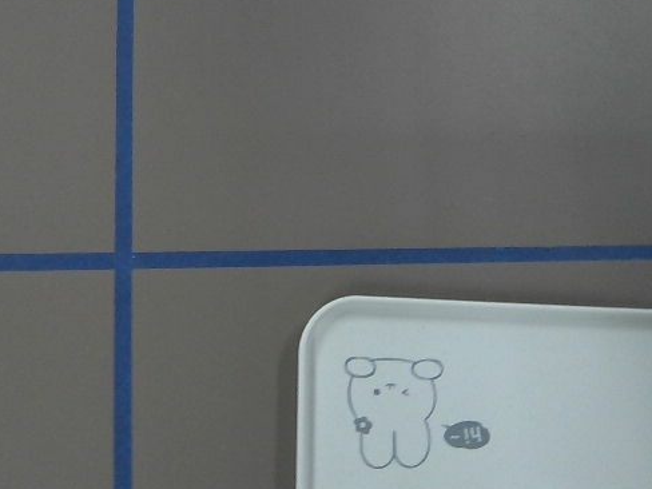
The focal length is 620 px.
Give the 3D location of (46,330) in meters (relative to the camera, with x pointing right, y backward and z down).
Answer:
(-0.156, -0.342, 0.048)

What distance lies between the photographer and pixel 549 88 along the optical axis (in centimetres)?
42.7

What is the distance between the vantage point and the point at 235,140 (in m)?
0.379

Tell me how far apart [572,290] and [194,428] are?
249 millimetres

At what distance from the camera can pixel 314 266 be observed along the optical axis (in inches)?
14.84

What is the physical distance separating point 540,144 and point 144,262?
0.874ft

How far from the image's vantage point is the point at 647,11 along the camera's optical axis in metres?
0.452

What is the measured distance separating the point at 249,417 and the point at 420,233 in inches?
5.98

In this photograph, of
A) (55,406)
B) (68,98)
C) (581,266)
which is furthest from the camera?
(581,266)

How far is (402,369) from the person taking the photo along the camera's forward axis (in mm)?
375

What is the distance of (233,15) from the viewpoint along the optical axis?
39.1 cm

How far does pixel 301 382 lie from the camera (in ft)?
1.160

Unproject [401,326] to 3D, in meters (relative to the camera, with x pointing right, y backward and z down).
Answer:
(0.045, -0.378, 0.049)

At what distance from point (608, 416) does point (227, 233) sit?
0.848 feet

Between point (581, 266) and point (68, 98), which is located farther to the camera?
point (581, 266)

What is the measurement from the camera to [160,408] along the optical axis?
0.348m

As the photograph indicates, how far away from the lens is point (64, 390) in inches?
13.36

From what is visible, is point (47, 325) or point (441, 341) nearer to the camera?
point (47, 325)

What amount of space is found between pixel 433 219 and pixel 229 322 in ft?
0.468

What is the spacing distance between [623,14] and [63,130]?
39.0cm

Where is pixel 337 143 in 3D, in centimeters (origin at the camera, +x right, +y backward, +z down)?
(0.7, -39.2, -6.4)

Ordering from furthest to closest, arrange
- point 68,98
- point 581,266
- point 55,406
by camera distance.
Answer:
point 581,266 → point 68,98 → point 55,406
